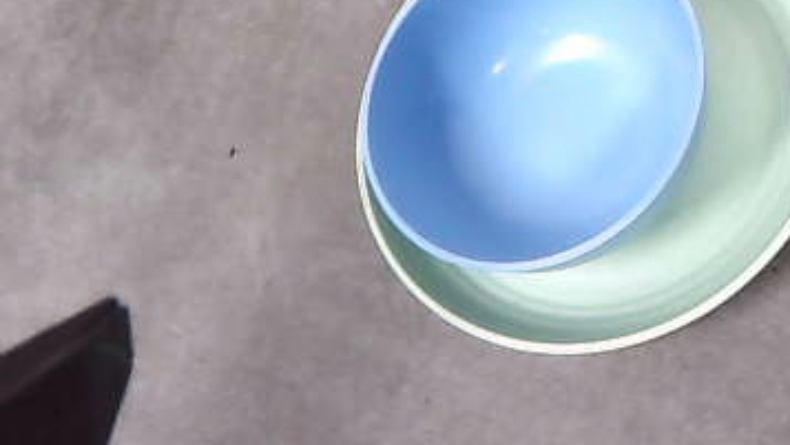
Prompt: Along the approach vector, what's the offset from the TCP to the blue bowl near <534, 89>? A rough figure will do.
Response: About 29 cm, forward only.

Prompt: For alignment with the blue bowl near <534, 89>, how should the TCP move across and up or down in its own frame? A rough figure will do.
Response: To center the blue bowl near <534, 89> on the tool axis, the gripper moves 2 cm right and 8 cm down.

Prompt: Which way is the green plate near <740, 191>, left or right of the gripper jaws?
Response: Right, no doubt.

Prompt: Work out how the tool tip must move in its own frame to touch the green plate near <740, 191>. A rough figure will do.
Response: The gripper should go 9 cm right, 10 cm down and 23 cm forward.

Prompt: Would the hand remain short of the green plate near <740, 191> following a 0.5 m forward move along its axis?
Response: No

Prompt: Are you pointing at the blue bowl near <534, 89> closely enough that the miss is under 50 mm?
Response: No

